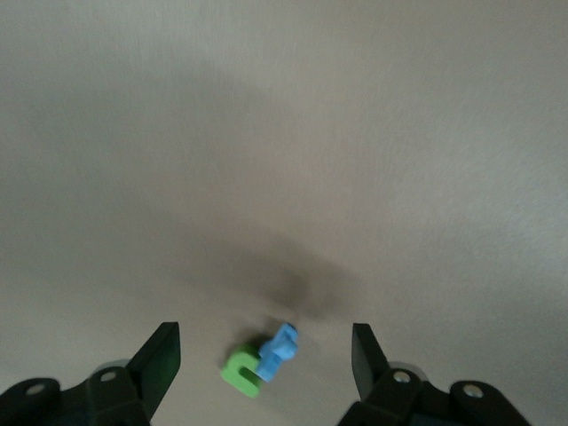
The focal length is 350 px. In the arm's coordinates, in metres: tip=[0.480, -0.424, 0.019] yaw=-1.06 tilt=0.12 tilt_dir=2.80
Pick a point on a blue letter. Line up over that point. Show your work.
Blue letter: at (279, 351)
Going straight down, the gripper lands at: (271, 323)
Offset right in the image ≈ 0.006 m
Offset up in the image ≈ -0.008 m
Image right, in the arm's axes = (cos(yaw), sin(yaw)) = (cos(-1.06), sin(-1.06)) = (0.489, -0.872)
Image up, in the arm's axes = (-sin(yaw), cos(yaw)) = (0.872, 0.489)
Move = offset right · image right + offset up · image up = 0.006 · (0.489, -0.872) + (-0.008) · (0.872, 0.489) = (-0.004, -0.009) m
New position = tip + move = (0.480, -0.424) + (-0.004, -0.009) = (0.476, -0.433) m
Distance to move = √((-0.004)² + (-0.009)²) = 0.010 m
Already lined up (within 0.02 m)? 0.010 < 0.02, so yes
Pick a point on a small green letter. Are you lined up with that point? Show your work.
Small green letter: at (240, 372)
Going straight down, the gripper lands at: (271, 323)
Offset right in the image ≈ -0.017 m
Offset up in the image ≈ -0.027 m
Image right, in the arm's axes = (cos(yaw), sin(yaw)) = (cos(-1.06), sin(-1.06)) = (0.489, -0.872)
Image up, in the arm's axes = (-sin(yaw), cos(yaw)) = (0.872, 0.489)
Move = offset right · image right + offset up · image up = -0.017 · (0.489, -0.872) + (-0.027) · (0.872, 0.489) = (-0.032, 0.002) m
New position = tip + move = (0.480, -0.424) + (-0.032, 0.002) = (0.448, -0.422) m
Distance to move = √((-0.032)² + 0.002²) = 0.032 m
Lined up (within 0.02 m)? 0.032 ≥ 0.02, so no
